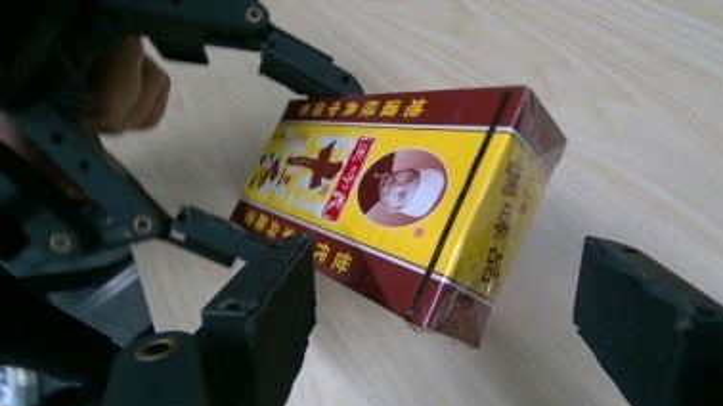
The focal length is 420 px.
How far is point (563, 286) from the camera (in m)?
0.17
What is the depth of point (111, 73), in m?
0.17
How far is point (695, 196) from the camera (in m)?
0.17
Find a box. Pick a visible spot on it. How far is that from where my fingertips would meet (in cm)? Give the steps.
Where the fingertips would meet: at (437, 253), depth ≈ 11.2 cm
Box: at (406, 175), depth ≈ 11.0 cm
Forward = object depth − fingertip depth = 11.0 − 11.2 = -0.2 cm
Right of the fingertips ≈ -0.8 cm
Down from the fingertips ≈ -2.1 cm
Distance = √(forward² + right² + down²) = √((-0.2)² + (-0.8)² + (-2.1)²) = 2.3 cm
